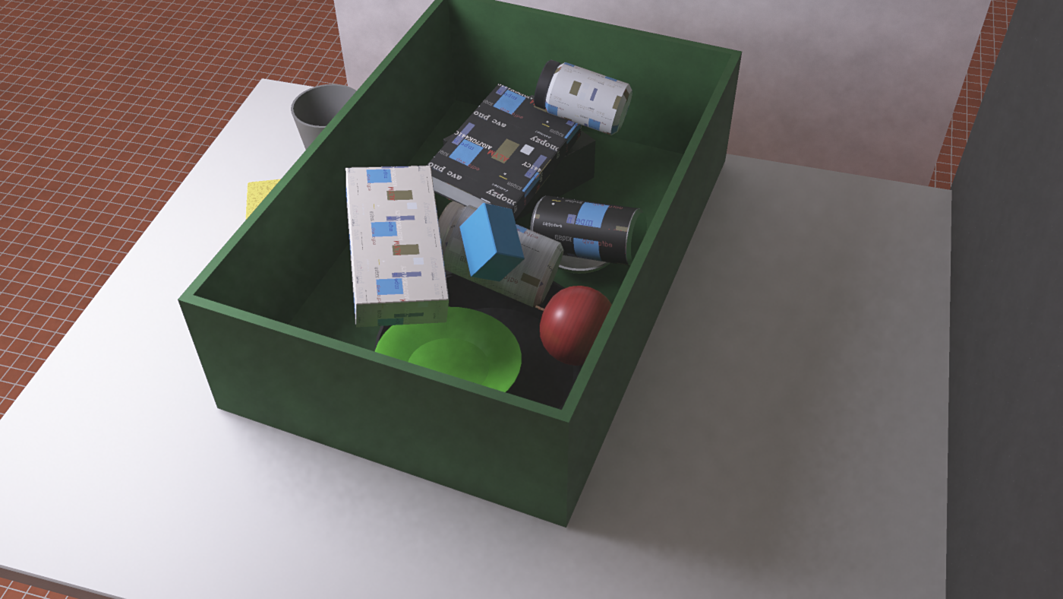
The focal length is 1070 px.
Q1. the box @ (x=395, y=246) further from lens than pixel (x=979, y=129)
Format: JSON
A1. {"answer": false}

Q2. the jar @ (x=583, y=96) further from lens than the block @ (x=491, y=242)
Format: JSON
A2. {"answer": true}

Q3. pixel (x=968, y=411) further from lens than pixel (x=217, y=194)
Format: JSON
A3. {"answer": false}

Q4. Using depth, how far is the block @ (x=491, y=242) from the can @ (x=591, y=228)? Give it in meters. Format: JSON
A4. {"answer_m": 0.17}

